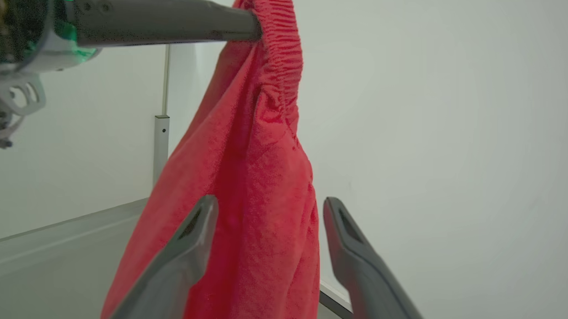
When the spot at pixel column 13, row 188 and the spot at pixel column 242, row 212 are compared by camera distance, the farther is the spot at pixel column 13, row 188.
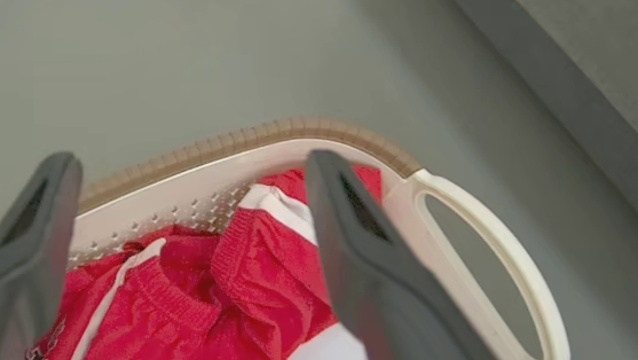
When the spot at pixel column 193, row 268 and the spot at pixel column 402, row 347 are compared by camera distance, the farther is the spot at pixel column 193, row 268.
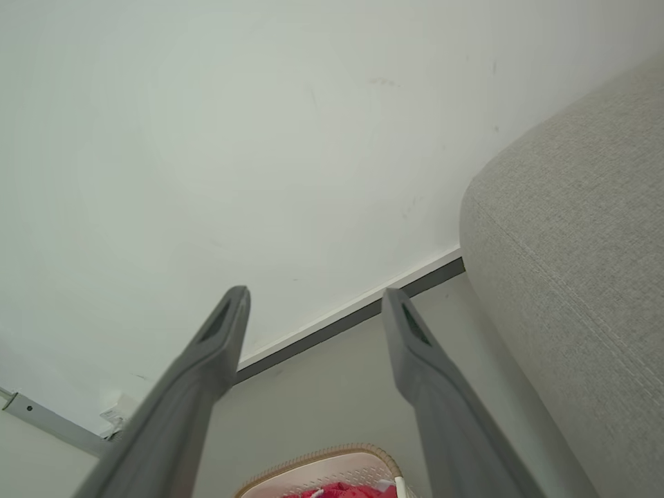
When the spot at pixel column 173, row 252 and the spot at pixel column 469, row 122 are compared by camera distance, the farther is the spot at pixel column 173, row 252.
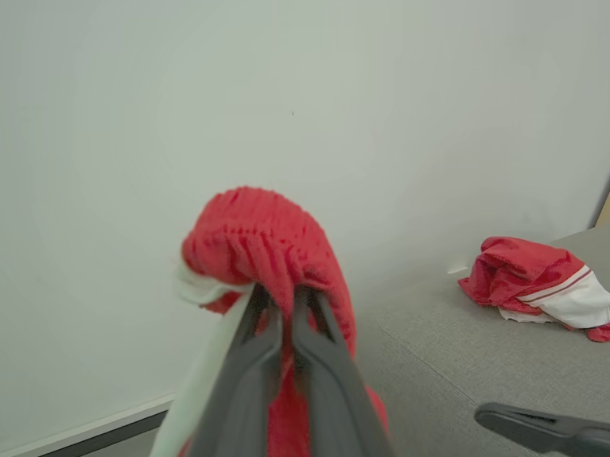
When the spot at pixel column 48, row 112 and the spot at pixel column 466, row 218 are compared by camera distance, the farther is the spot at pixel column 466, row 218.
